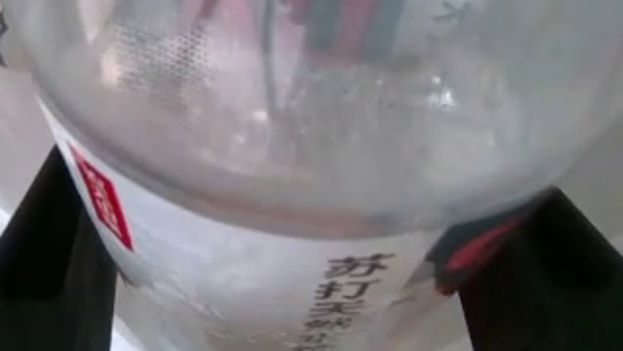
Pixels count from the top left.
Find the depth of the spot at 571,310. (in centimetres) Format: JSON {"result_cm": 8.3}
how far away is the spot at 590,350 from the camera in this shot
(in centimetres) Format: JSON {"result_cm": 7.8}
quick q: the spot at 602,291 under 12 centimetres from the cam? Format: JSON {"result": true}
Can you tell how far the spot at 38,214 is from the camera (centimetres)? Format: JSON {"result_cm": 8.7}
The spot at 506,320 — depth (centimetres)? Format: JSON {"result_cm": 9.6}
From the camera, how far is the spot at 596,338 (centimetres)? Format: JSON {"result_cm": 7.9}
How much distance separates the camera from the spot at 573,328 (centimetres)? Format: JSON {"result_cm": 8.1}
